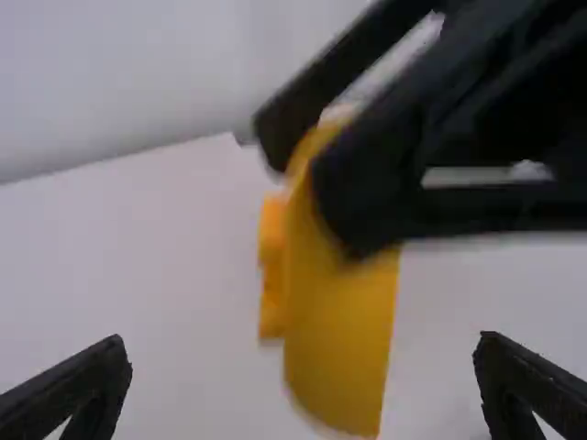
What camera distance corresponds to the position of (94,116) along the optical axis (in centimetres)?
34.7

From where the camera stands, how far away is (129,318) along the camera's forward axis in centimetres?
26.7

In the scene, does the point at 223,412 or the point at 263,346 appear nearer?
the point at 223,412

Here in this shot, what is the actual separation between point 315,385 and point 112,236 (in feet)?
0.971

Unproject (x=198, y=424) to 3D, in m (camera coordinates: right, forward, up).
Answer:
(-0.067, 0.230, -0.131)

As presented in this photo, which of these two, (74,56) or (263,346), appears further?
(74,56)

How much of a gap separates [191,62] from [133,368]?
0.907ft

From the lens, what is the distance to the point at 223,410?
0.236 m

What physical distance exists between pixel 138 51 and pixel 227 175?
0.445ft

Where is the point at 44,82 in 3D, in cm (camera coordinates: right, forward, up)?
(-22.3, 30.7, 12.3)

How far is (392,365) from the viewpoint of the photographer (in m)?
0.263

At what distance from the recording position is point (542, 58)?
0.045 m

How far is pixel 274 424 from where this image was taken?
234mm

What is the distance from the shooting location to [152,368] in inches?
9.75

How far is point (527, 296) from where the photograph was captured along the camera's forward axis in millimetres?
307

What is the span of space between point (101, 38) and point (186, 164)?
128 millimetres

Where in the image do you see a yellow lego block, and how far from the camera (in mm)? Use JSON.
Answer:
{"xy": [339, 352], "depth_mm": 64}

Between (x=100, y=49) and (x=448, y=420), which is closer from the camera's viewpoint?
(x=448, y=420)
